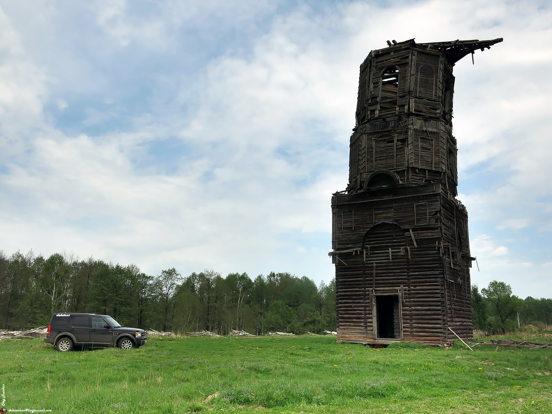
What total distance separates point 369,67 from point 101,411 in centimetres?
3276

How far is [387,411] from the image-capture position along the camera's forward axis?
9.27m

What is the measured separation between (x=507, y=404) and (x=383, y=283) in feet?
62.1

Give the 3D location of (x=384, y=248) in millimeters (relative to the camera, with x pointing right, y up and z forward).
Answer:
(7894, -2986, 29516)

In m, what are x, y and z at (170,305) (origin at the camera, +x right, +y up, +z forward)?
(-17.67, -16.44, 67.94)

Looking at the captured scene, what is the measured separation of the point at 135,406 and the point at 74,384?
177 inches

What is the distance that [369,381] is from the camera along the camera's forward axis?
12.8m

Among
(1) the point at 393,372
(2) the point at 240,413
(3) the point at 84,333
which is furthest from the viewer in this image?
(3) the point at 84,333

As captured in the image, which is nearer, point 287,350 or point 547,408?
point 547,408

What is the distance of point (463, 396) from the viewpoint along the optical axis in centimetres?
1125

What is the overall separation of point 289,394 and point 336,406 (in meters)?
1.45

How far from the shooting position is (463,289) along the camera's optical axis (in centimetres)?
3192

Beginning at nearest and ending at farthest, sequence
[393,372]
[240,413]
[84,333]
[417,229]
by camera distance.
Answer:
[240,413]
[393,372]
[84,333]
[417,229]

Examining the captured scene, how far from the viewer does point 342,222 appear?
31562 mm

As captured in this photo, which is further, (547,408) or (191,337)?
(191,337)

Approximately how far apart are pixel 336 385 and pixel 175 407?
190 inches

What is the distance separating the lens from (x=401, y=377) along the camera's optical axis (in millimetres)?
13961

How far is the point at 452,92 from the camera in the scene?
118 ft

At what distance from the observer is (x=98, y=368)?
15383 mm

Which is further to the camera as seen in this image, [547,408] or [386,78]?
[386,78]

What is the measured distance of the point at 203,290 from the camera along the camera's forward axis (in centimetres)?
7800

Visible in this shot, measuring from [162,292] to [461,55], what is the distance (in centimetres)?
5463

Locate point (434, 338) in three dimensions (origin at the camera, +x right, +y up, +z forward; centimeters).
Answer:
(1035, -863, 2667)
